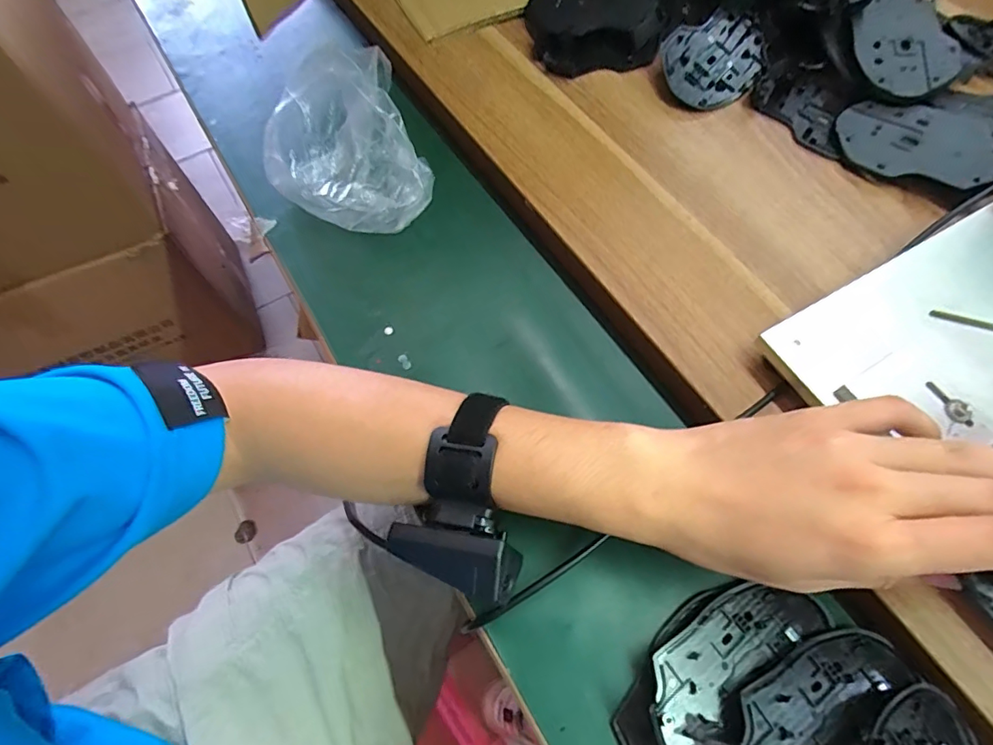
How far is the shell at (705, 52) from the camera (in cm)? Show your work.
Edge pixels: (659, 58), (765, 58)
Physical size ≈ 9.2 cm
Apparent size = 765 - 659 = 106 px
Focal length ≈ 520 px
Distance = focal length * physical size / apparent size = 520 * 9.2 / 106 = 45.1 cm
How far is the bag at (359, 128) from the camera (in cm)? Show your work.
Edge pixels: (351, 49), (351, 231)
Physical size ≈ 13.8 cm
Apparent size = 231 - 49 = 182 px
Distance = focal length * physical size / apparent size = 520 * 13.8 / 182 = 39.4 cm
